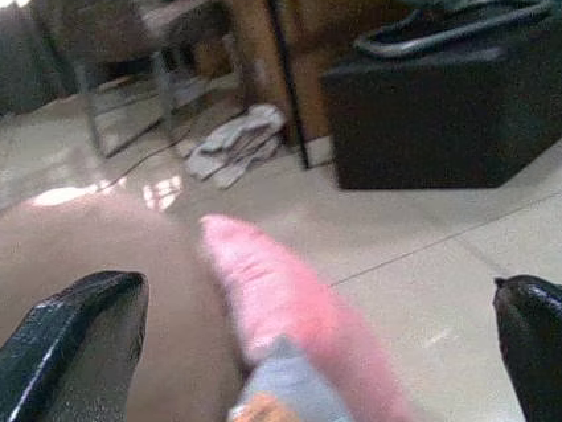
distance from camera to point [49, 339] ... 0.070 meters
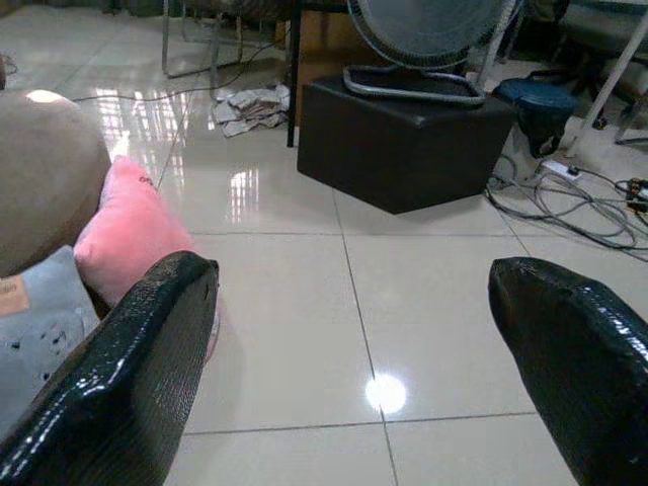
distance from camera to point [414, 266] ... 1.051 meters
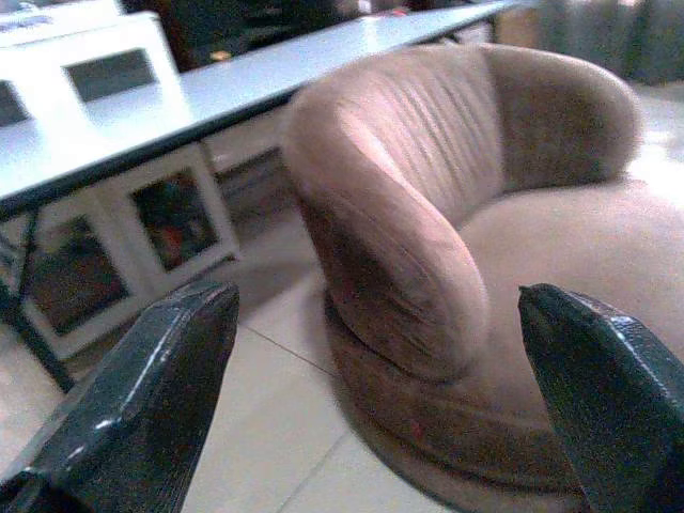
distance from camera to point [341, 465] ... 0.896 meters
